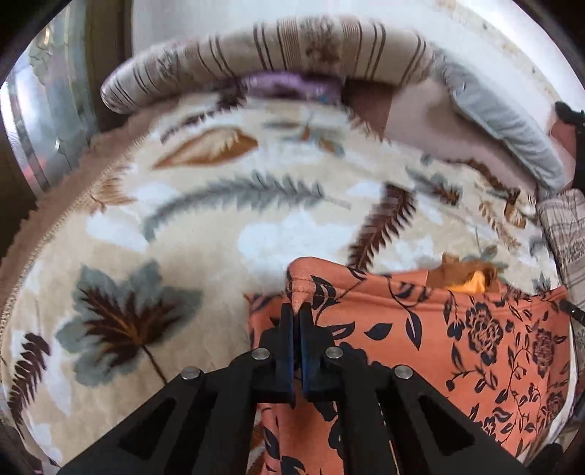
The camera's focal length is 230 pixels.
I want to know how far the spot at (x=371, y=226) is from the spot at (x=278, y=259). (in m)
The distance is about 0.126 m.
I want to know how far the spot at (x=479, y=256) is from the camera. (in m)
The camera is 0.270 m from the spot at (x=479, y=256).
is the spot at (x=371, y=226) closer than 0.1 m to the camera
No
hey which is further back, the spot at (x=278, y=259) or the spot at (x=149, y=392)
The spot at (x=278, y=259) is more distant.
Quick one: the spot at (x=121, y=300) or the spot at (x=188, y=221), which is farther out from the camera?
The spot at (x=188, y=221), I'd say.
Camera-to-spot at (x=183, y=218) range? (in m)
About 0.223 m from the camera.
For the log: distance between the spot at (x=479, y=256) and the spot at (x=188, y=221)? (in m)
Around 0.420 m, point to point.
